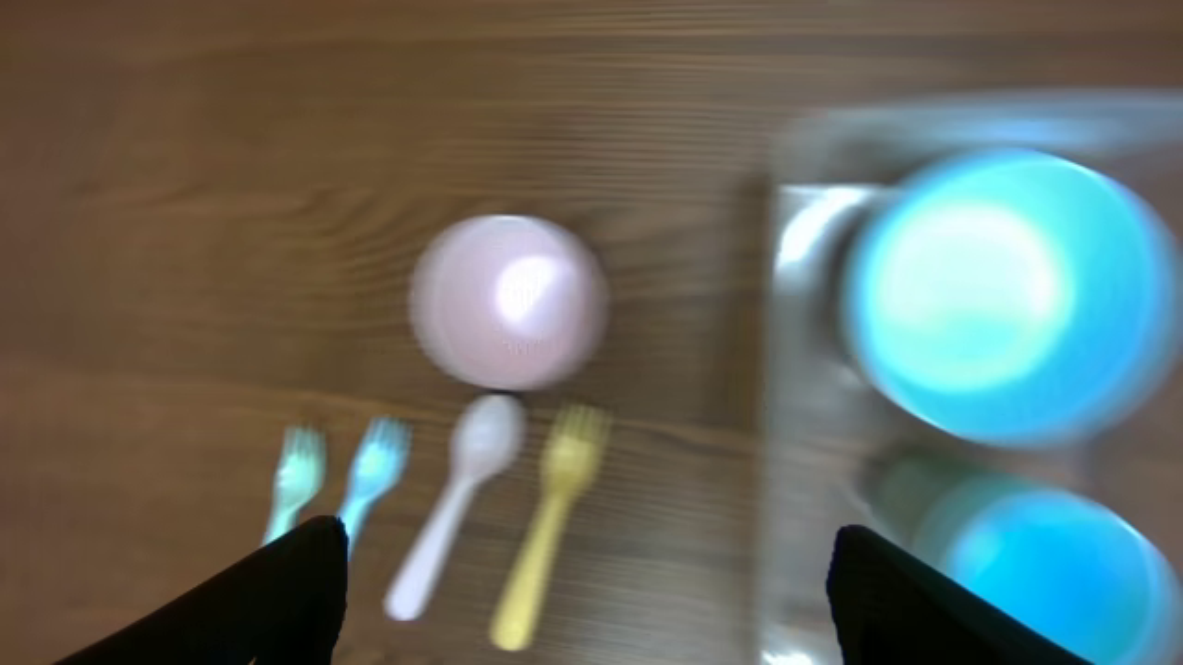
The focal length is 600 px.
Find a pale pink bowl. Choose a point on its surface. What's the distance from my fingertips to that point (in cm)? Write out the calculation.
Where the fingertips would meet: pixel (588, 547), depth ≈ 9.5 cm
Pale pink bowl: pixel (507, 285), depth ≈ 26.4 cm
Ahead = object depth - fingertip depth = 26.4 - 9.5 = 16.9 cm
Right of the fingertips ≈ -3.7 cm
Down from the fingertips ≈ -5.5 cm
Straight-line distance = √(ahead² + right² + down²) = √(16.9² + (-3.7)² + (-5.5)²) = 18.2 cm
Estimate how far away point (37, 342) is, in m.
0.400
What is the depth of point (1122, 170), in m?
0.298
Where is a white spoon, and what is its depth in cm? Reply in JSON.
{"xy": [490, 427], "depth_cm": 34.8}
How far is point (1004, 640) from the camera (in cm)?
6.0
